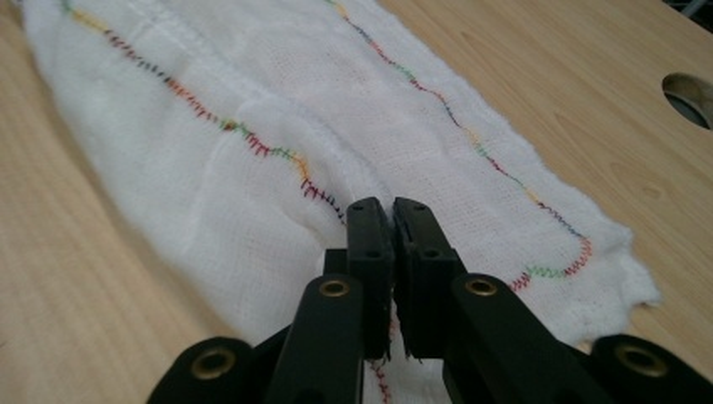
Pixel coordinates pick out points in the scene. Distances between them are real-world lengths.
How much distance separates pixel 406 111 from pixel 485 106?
47 millimetres

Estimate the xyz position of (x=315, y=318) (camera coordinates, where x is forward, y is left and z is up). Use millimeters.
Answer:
(61, 7, -19)

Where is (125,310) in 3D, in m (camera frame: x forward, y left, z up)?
(0.126, 0.080, -0.038)

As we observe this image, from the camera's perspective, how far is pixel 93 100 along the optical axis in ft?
0.50

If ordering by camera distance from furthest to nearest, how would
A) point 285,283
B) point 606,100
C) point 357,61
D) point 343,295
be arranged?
point 606,100, point 357,61, point 285,283, point 343,295

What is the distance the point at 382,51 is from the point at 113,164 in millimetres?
146

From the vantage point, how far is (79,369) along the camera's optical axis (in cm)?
11.5

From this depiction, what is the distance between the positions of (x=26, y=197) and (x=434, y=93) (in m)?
0.19

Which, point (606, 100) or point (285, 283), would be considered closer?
point (285, 283)

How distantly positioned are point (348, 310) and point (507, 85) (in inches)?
7.63

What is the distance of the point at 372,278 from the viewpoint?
0.246ft

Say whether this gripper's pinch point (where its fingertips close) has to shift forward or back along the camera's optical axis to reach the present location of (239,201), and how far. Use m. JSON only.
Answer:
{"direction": "forward", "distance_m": 0.018}

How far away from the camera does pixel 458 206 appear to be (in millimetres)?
161

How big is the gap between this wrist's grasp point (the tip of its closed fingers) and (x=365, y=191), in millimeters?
16

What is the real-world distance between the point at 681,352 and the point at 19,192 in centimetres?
27.1

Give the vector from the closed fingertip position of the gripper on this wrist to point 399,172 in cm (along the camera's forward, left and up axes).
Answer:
(5.3, -1.1, 2.0)

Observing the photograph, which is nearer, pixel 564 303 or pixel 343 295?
pixel 343 295

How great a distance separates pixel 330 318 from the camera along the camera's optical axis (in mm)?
61

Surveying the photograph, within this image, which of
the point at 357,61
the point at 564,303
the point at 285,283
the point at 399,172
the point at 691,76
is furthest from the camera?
the point at 691,76

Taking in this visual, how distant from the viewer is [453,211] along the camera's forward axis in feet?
0.52

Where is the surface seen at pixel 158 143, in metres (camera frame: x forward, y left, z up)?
(0.145, 0.078, 0.023)

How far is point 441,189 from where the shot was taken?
164 millimetres

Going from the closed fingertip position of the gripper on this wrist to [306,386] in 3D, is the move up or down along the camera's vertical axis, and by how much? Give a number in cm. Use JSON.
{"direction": "down", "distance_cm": 1.8}

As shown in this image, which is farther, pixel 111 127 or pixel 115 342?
pixel 111 127

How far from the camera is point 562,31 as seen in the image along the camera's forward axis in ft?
0.81

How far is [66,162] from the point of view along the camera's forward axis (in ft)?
0.48

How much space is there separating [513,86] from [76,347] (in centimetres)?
23.5
